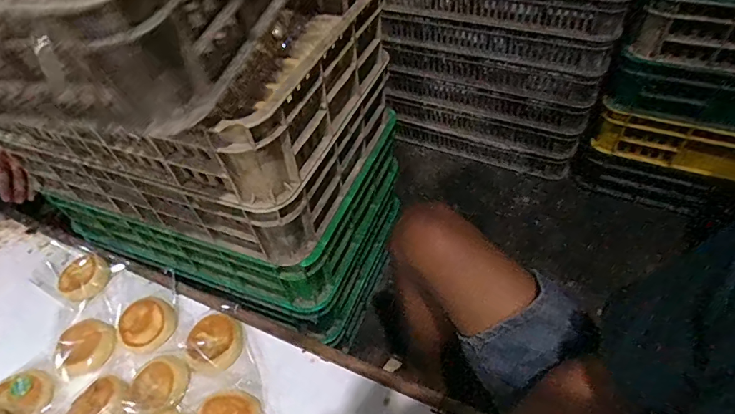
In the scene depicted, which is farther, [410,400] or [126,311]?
[126,311]

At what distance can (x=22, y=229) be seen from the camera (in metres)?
0.975

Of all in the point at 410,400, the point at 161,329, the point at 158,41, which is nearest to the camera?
the point at 158,41

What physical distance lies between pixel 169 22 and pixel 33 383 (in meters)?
0.680

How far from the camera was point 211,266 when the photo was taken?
75.4 cm

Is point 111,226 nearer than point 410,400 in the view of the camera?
No

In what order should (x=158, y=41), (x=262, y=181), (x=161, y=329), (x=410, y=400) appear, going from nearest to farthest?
1. (x=158, y=41)
2. (x=262, y=181)
3. (x=410, y=400)
4. (x=161, y=329)

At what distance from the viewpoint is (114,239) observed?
0.843 meters

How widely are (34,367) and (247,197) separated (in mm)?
541

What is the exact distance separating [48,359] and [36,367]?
20 mm

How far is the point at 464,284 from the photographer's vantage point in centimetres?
54.6

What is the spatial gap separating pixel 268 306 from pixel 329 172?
300 mm

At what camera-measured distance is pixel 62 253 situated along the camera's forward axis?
35.49 inches

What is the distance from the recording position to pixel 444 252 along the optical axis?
548 millimetres

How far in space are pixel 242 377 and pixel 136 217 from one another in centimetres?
31.5

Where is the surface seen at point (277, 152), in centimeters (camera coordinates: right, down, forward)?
(-11.0, -6.7, 52.7)

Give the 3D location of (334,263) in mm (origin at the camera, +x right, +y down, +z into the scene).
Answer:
(-58, 100, 759)

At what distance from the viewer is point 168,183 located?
1.929ft

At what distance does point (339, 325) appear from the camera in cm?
86.2

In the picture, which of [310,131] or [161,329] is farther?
[161,329]

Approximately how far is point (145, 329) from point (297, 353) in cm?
27.2

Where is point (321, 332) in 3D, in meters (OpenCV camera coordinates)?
(-0.090, 0.245, 0.847)

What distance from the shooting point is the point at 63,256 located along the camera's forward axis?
899 millimetres
